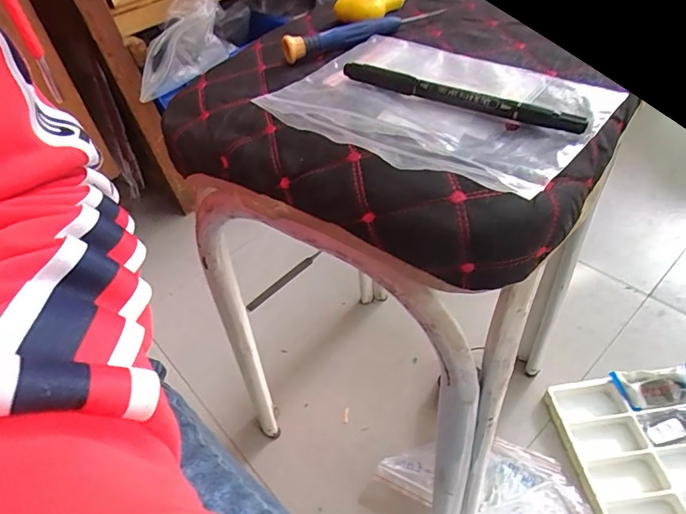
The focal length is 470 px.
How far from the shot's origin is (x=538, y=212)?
212 mm

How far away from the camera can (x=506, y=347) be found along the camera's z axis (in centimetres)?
27.7

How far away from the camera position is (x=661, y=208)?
860 mm

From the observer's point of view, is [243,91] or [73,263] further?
[243,91]

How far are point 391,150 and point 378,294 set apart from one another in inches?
21.37

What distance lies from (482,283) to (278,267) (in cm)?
69.6

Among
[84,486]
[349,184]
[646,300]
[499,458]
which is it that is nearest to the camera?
[84,486]

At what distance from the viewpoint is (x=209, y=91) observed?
312 millimetres

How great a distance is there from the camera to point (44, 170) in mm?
218

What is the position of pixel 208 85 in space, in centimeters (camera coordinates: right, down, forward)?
(-9.1, -11.5, 31.5)

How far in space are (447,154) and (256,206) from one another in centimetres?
11.7

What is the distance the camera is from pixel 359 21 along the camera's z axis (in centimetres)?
33.4

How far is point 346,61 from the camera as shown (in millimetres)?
282

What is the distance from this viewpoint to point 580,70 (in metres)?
0.289

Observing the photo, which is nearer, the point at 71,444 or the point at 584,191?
the point at 71,444

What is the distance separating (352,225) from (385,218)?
0.020 metres

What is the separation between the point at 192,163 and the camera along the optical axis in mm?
301

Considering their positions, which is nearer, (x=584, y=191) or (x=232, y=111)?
(x=584, y=191)

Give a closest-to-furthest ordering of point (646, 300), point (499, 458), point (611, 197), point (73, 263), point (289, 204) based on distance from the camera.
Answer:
point (73, 263), point (289, 204), point (499, 458), point (646, 300), point (611, 197)

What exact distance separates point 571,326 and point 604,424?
15.0 centimetres

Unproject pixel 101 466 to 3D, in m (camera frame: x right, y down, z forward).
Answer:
(-0.056, 0.049, 0.110)

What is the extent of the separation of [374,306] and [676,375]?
41.7 cm

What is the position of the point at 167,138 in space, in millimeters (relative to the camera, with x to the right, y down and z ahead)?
(-115, -78, 309)
